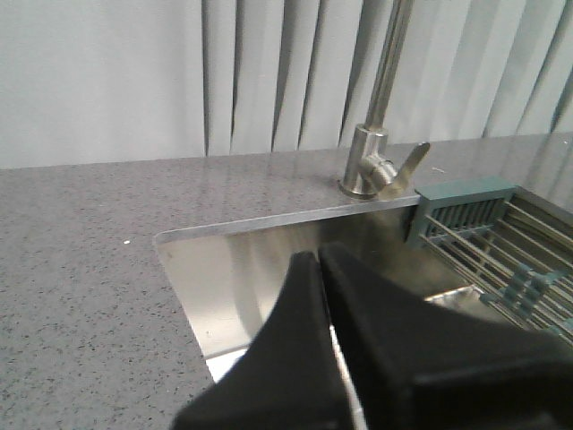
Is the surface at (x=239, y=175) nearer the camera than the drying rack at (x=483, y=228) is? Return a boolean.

True

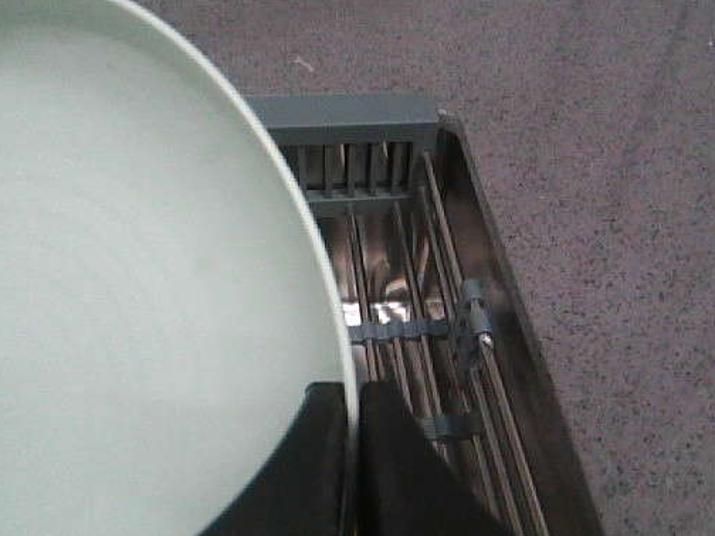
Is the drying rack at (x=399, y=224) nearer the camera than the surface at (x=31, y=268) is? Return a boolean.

False

